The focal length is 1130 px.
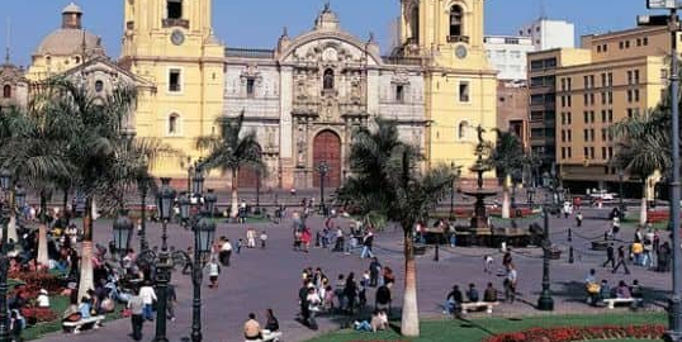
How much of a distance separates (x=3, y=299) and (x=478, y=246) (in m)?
27.4

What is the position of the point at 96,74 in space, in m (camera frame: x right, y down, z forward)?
(-16.55, -6.57, 75.47)

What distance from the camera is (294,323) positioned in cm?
2725

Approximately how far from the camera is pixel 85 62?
7512 centimetres

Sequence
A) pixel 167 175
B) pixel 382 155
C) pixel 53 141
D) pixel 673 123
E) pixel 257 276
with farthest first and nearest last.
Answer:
1. pixel 167 175
2. pixel 257 276
3. pixel 53 141
4. pixel 382 155
5. pixel 673 123

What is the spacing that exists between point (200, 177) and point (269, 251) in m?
6.11

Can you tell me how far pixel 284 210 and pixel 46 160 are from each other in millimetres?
36867

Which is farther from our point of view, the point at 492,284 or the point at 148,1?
the point at 148,1

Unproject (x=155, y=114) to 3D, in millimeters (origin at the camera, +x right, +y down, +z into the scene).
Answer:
(-12871, -3897, 77562)

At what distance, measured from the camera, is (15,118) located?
124ft

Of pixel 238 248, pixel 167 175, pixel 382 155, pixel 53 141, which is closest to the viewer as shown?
pixel 382 155

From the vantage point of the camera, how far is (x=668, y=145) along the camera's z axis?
26652 mm

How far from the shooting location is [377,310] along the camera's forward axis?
26.5m

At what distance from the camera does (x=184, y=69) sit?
3092 inches

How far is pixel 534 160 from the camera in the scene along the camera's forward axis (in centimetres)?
6738

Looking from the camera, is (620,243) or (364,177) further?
(620,243)

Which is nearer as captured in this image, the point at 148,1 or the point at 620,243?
the point at 620,243

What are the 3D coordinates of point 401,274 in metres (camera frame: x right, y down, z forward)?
(1.93, 3.35, 37.27)

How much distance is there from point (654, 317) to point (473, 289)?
4.40 meters

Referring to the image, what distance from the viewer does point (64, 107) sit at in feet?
97.4

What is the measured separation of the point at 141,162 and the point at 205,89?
4798 centimetres

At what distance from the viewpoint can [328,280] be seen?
115 ft

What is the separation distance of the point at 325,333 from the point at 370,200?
3270 mm
